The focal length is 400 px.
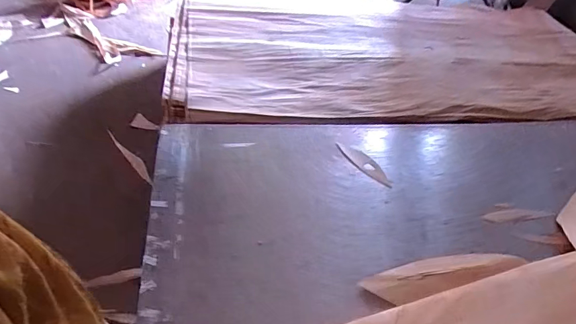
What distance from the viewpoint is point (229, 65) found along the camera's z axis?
1.795 metres

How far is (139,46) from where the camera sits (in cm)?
258.2

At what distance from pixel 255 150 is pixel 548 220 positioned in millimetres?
677

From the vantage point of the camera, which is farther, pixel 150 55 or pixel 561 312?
pixel 150 55

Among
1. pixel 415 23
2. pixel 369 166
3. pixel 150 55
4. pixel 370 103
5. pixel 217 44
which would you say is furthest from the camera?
pixel 150 55

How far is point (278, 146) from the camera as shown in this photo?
98.9cm

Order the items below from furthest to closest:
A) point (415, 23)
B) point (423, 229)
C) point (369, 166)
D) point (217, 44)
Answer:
1. point (415, 23)
2. point (217, 44)
3. point (369, 166)
4. point (423, 229)

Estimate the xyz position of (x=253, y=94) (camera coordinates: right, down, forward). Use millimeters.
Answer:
(-145, -283, 1695)

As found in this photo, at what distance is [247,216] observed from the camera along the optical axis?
82.0 cm

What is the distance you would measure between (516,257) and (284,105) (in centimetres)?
108.7

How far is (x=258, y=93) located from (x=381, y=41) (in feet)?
2.621

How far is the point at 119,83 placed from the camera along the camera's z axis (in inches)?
97.56

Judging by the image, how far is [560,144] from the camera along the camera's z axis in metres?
1.105

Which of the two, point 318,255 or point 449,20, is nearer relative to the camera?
point 318,255

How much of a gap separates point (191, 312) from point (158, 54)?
216.0 cm

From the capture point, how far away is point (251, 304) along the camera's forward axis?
0.694m

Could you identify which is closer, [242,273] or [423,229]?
[242,273]

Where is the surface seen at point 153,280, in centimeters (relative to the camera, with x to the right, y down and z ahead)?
(-23.4, 20.6, 70.4)

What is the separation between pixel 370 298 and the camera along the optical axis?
2.315ft

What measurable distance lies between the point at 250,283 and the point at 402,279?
0.273m

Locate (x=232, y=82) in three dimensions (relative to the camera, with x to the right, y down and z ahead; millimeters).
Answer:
(-237, -340, 1729)

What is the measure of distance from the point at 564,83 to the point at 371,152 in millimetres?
1541

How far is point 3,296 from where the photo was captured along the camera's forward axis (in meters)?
0.180
